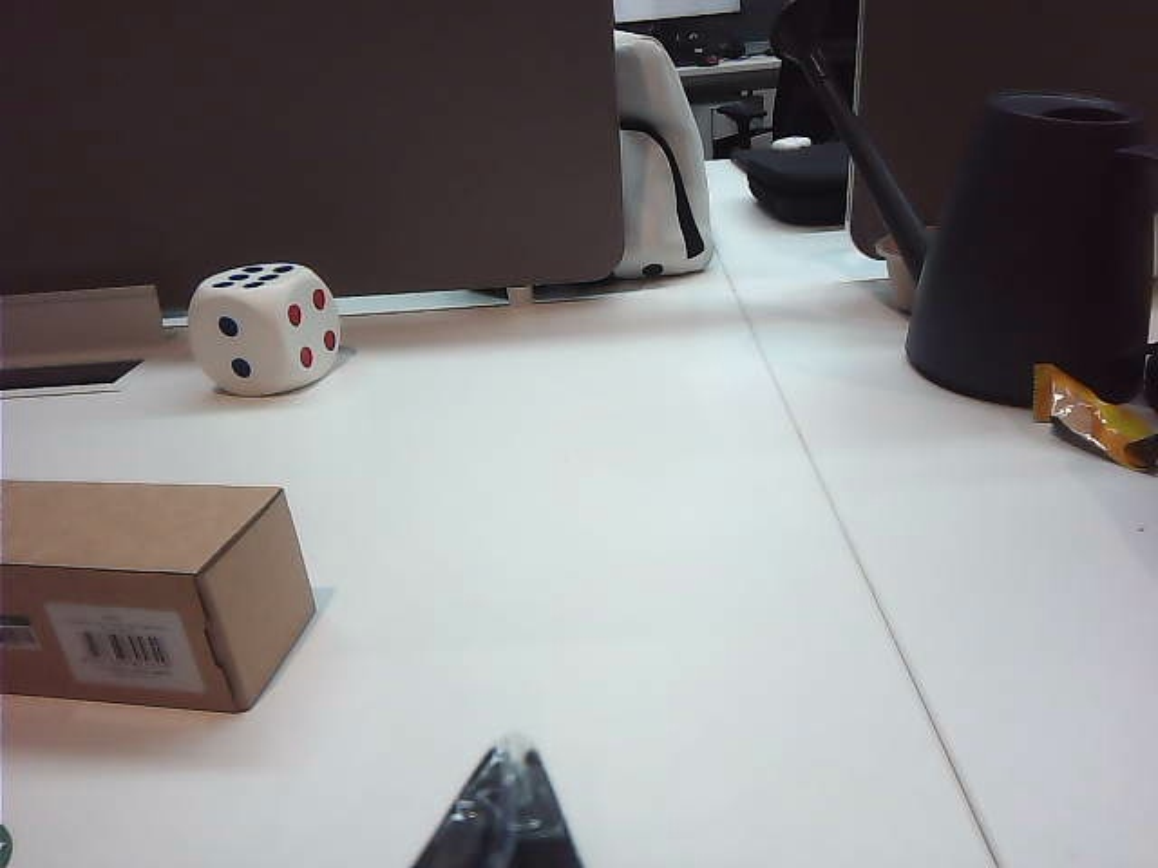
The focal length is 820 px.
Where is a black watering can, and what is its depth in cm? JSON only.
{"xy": [1041, 245], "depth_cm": 48.2}
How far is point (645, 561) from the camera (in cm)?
39.9
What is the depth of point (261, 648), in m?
0.338
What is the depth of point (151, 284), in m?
0.727
